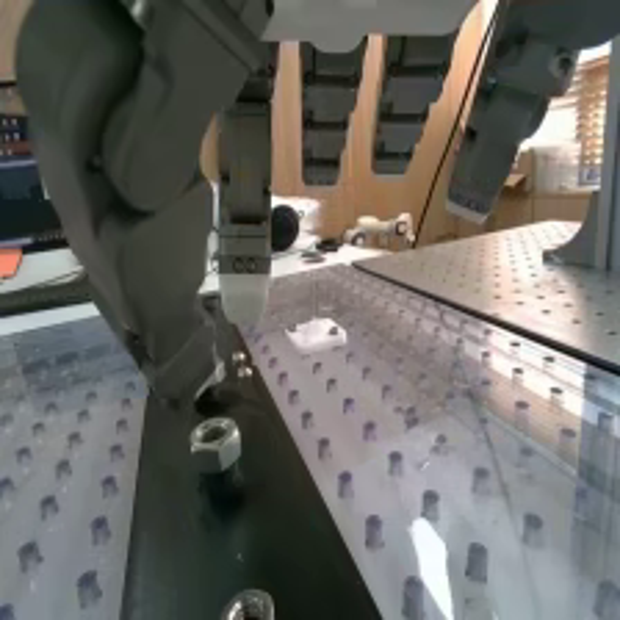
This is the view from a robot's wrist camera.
**Question:** Ignore everything else; how wide is the metal nut near x=217, y=441, in inches?
**Answer:** About 0.7 inches

**Question:** please estimate depth for the metal nut near x=217, y=441
Report lengths in inches.
**Answer:** About 6.1 inches

